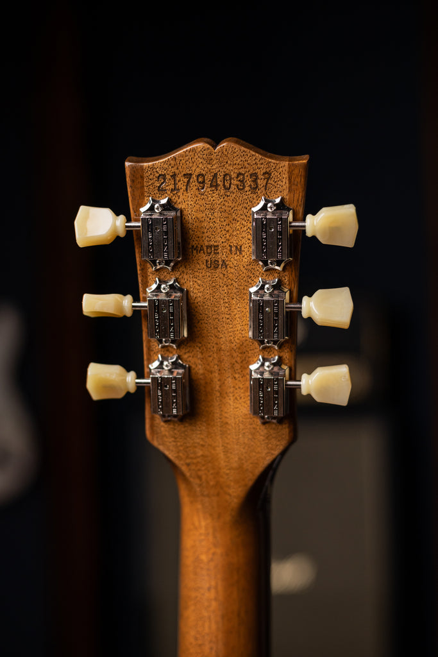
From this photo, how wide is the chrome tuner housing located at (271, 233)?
0.016 meters
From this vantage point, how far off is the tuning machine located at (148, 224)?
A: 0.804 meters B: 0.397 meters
B
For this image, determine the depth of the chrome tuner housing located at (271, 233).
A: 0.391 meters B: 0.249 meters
A
